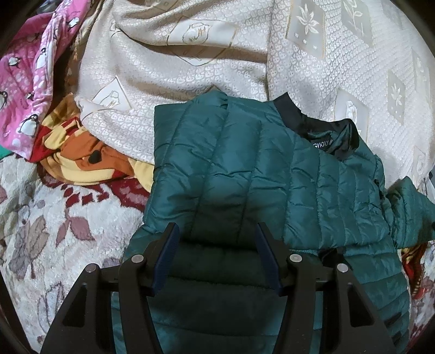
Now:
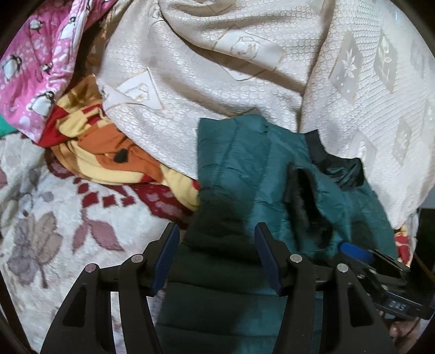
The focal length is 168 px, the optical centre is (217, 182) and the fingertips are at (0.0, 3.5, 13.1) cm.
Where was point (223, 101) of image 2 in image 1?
[179, 86]
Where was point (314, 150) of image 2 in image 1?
[287, 115]
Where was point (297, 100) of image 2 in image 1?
[261, 69]
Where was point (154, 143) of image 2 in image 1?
[119, 139]
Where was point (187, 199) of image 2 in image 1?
[150, 185]
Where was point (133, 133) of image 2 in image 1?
[101, 134]
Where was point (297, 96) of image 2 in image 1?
[260, 65]
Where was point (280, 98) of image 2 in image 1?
[242, 71]
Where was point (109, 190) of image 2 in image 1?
[89, 190]
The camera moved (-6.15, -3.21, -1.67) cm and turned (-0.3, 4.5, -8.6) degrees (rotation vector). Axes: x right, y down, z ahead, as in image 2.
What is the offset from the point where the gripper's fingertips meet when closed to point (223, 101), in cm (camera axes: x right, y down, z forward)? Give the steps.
Same point in image 1: (179, 86)
Lens distortion: too large to triangulate
Depth by eye ≈ 23.4 cm
Right of the camera ≈ 0.9 cm
Down from the camera ≈ -12.4 cm
From the fingertips = (right, down, depth) - fingertips = (0.9, -12.4, 23.4) - (0.0, 3.5, 13.1) = (0.9, -15.9, 10.3) cm
Would the fingertips close on that exact spot? no
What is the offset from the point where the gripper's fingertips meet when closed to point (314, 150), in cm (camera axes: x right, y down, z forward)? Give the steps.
Same point in image 1: (287, 115)
Lens distortion: too large to triangulate
Depth by eye ≈ 24.5 cm
Right of the camera ≈ 16.4 cm
Down from the camera ≈ -5.3 cm
From the fingertips = (right, down, depth) - fingertips = (16.4, -5.3, 24.5) - (0.0, 3.5, 13.1) = (16.4, -8.8, 11.4) cm
Would the fingertips close on that exact spot? no
